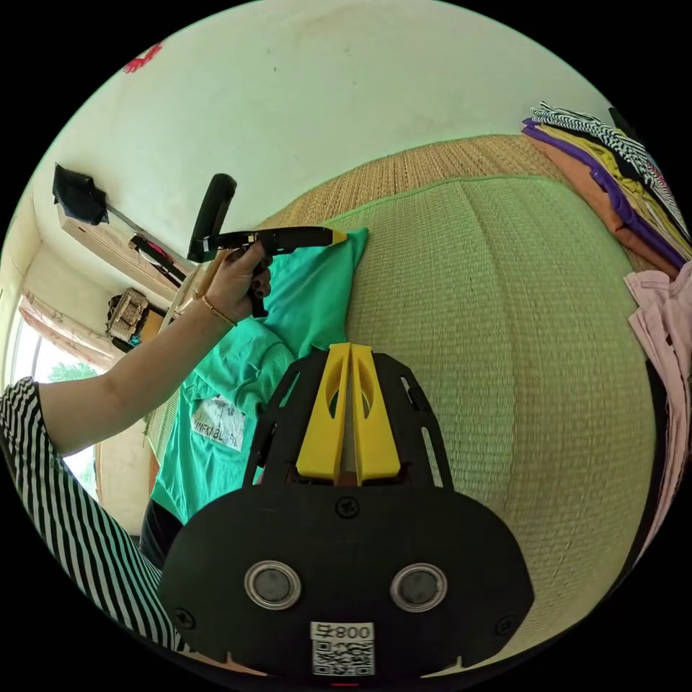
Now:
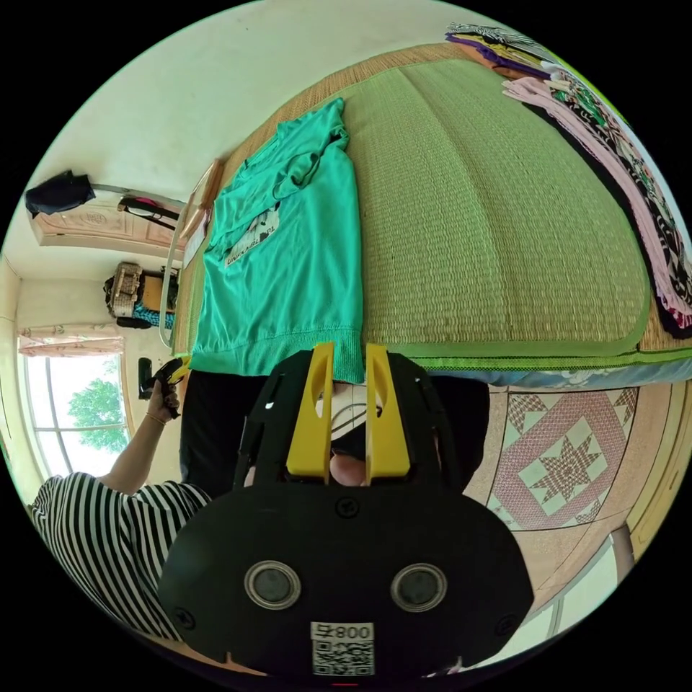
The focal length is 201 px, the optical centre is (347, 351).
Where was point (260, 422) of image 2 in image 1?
on the gripper
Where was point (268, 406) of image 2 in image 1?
on the gripper
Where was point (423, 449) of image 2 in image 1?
on the gripper
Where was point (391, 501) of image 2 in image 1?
on the gripper
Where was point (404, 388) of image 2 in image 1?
on the gripper
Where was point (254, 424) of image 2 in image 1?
on the gripper
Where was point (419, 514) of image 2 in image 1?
on the gripper
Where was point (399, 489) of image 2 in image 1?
on the gripper
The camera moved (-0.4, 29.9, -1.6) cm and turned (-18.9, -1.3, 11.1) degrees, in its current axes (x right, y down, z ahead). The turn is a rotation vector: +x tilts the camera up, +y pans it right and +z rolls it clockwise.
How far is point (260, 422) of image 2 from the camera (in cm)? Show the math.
Same point in image 1: it moves with the camera, so can't triangulate
Estimated depth ≈ 7.2 cm
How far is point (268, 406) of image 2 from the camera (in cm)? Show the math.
Same point in image 1: it moves with the camera, so can't triangulate
Estimated depth ≈ 7.9 cm
